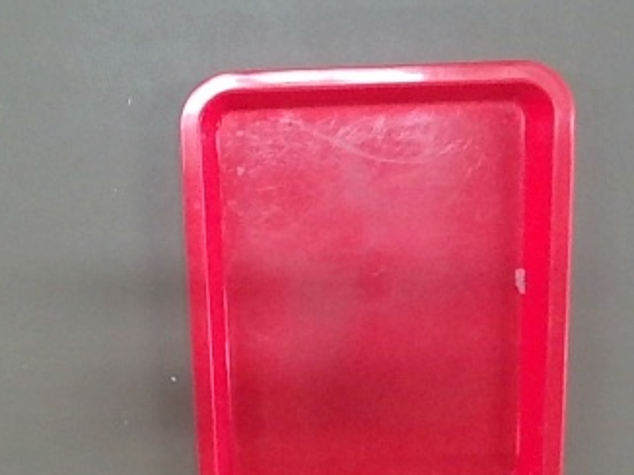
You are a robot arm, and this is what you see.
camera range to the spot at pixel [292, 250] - 548 mm
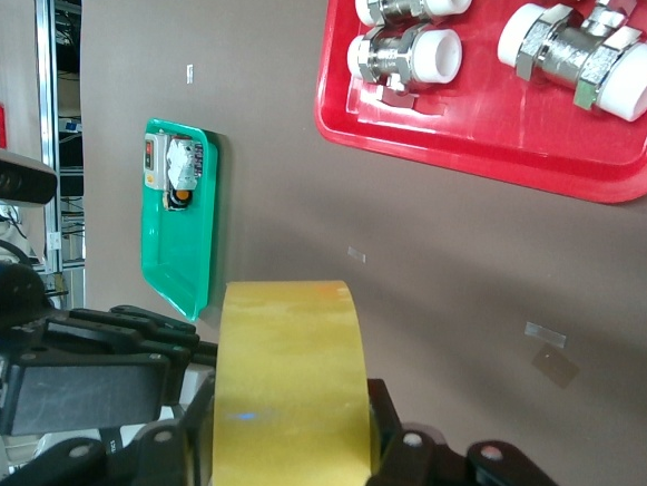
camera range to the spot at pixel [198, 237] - 765 mm
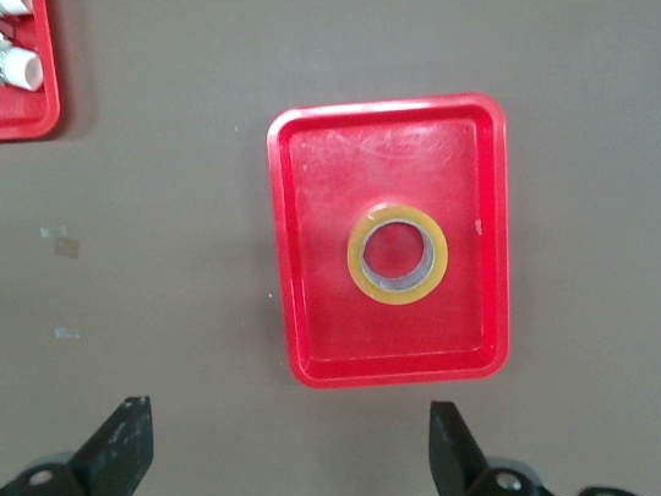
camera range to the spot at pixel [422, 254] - 576 mm
